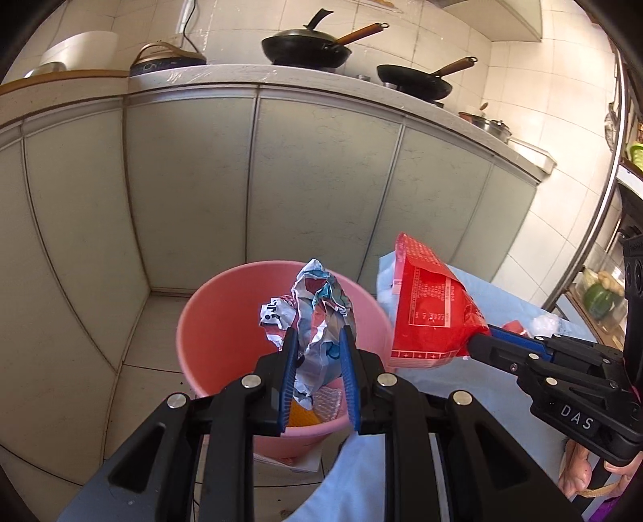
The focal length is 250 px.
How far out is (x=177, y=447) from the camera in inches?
1.84

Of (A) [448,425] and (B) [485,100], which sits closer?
(A) [448,425]

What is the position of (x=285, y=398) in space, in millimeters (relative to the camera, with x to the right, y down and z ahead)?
(-12, 44, 79)

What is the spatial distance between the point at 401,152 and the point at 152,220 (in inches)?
30.22

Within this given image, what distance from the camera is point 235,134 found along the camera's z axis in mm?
532

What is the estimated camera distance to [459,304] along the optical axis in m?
0.14

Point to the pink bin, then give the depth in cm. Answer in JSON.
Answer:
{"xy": [225, 321], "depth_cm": 30.1}

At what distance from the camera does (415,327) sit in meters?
0.14

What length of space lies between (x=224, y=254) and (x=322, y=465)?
67.3 cm

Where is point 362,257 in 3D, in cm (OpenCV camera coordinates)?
(14.7, -5.4, 84.5)

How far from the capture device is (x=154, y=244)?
0.67 m

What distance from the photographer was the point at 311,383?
0.403 feet

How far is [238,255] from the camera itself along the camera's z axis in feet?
2.48

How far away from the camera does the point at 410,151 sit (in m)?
0.63

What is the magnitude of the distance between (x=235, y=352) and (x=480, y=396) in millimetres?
330

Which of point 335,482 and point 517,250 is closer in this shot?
point 335,482

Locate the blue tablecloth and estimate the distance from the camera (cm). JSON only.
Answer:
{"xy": [519, 305], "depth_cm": 35.4}

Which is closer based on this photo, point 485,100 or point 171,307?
point 171,307

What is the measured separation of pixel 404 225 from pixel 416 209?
6.7cm
